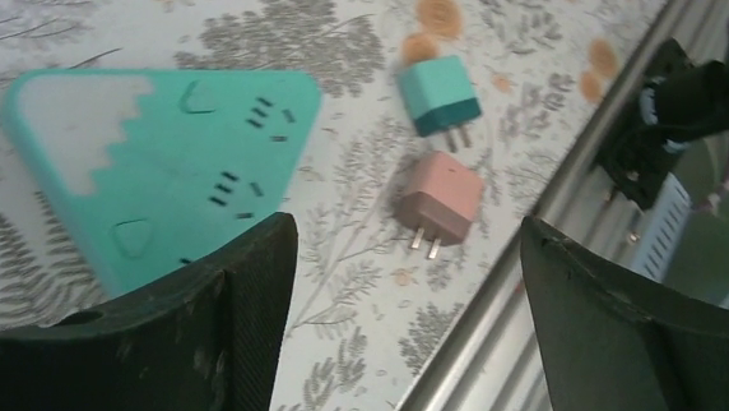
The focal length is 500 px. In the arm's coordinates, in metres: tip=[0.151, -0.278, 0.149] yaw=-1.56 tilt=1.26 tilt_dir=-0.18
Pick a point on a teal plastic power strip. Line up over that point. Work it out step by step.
Teal plastic power strip: at (196, 166)
Spot straight below the gripper: (277, 273)
Offset right in the image ~ -0.052 m
Offset up in the image ~ 0.038 m
Image right, in the arm's axes = (cos(yaw), sin(yaw)) = (cos(-1.56), sin(-1.56)) = (0.011, -1.000)
Image up, in the arm's axes = (-sin(yaw), cos(yaw)) = (1.000, 0.011)
Move = offset right * image right + offset up * image up = -0.052 * (0.011, -1.000) + 0.038 * (1.000, 0.011) = (0.037, 0.052) m
New position = tip + move = (0.151, -0.278) + (0.037, 0.052) = (0.188, -0.226) m
Length of the move = sqrt(0.037**2 + 0.052**2) = 0.064 m
Lined up before the move (within 0.02 m)? 0.064 >= 0.02, so no
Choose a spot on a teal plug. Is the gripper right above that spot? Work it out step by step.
Teal plug: at (437, 91)
Spot straight below the gripper: (277, 273)
Offset right in the image ~ 0.082 m
Offset up in the image ~ 0.114 m
Image right, in the arm's axes = (cos(yaw), sin(yaw)) = (cos(-1.56), sin(-1.56)) = (0.011, -1.000)
Image up, in the arm's axes = (-sin(yaw), cos(yaw)) = (1.000, 0.011)
Move = offset right * image right + offset up * image up = 0.082 * (0.011, -1.000) + 0.114 * (1.000, 0.011) = (0.115, -0.081) m
New position = tip + move = (0.151, -0.278) + (0.115, -0.081) = (0.266, -0.359) m
Length of the move = sqrt(0.115**2 + (-0.081)**2) = 0.141 m
Lined up (within 0.02 m)? 0.141 >= 0.02, so no
